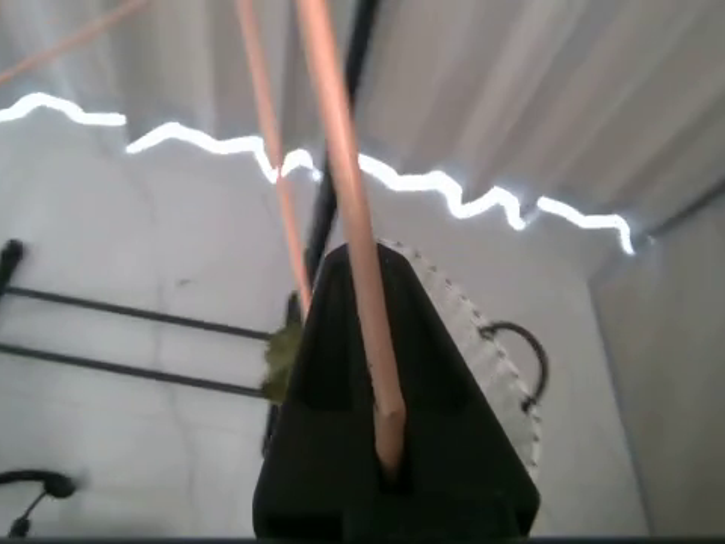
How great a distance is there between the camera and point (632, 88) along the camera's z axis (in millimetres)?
1147

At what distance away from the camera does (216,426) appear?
41.81 inches

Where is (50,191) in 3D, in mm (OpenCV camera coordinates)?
(-854, -222, 1242)

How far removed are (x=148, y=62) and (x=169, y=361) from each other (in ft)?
2.602

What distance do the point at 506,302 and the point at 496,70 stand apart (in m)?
0.616

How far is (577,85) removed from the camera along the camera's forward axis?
1.165 m

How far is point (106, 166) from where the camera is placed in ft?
4.330

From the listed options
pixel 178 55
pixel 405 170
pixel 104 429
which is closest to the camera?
pixel 104 429

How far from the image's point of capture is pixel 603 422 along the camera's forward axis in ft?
4.211

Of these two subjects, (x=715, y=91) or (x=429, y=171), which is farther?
(x=429, y=171)

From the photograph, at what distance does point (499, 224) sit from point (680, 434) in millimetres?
714

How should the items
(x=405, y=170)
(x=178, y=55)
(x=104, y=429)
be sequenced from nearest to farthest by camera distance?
(x=104, y=429)
(x=178, y=55)
(x=405, y=170)

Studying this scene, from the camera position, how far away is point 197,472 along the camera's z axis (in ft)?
3.313

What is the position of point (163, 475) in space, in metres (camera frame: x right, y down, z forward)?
(-0.425, 0.434, 0.991)

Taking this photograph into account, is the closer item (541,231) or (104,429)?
(104,429)

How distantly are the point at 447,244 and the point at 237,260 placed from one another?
0.613m

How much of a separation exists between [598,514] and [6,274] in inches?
59.79

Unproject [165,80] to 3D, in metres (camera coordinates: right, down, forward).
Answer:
(-0.550, -0.533, 1.294)

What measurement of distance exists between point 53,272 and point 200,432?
552mm

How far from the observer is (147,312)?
1.143 m

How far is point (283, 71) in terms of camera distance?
1176mm

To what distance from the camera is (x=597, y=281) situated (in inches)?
58.74
